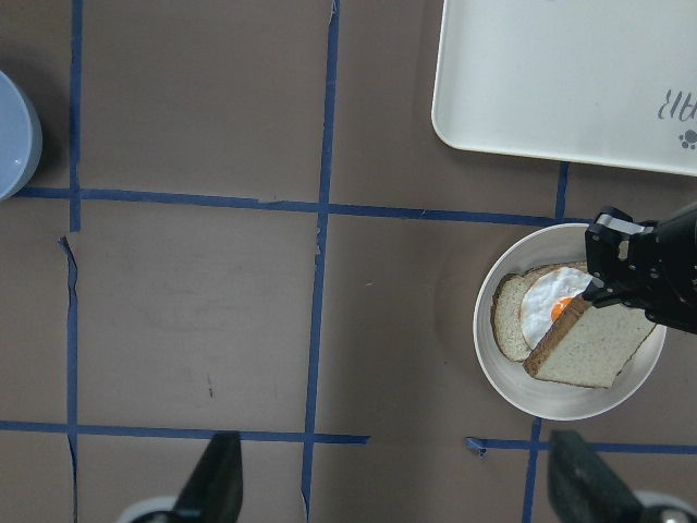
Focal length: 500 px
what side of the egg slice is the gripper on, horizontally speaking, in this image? Left.
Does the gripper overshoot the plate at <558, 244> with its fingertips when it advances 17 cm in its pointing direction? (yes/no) No.
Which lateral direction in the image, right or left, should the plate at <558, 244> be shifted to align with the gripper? Left.
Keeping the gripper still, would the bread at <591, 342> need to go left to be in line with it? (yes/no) Yes.
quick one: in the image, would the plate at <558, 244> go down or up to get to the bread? Down.
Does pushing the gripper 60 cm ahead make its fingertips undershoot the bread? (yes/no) No.
